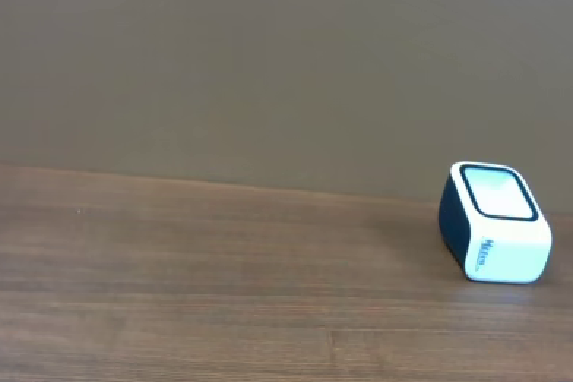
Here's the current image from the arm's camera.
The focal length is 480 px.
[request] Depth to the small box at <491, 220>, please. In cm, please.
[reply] 46.6cm
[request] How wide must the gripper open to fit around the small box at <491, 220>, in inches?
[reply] 4.4in
